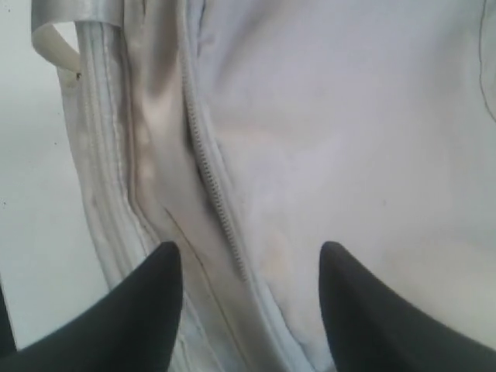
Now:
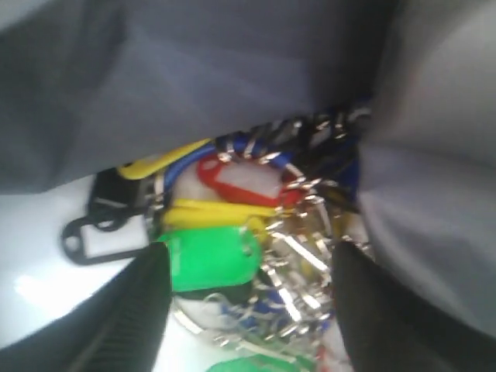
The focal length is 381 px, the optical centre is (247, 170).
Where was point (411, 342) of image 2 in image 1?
on the gripper
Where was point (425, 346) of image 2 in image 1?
on the gripper
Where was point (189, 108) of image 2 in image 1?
out of view
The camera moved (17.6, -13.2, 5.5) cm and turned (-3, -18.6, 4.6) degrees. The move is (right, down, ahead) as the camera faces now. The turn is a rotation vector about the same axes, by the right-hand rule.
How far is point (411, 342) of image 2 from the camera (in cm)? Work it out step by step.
Same point in image 1: it moves with the camera, so can't triangulate
Depth ≈ 7.1 cm
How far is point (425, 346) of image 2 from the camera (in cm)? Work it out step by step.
Same point in image 1: it moves with the camera, so can't triangulate
Depth ≈ 6.6 cm
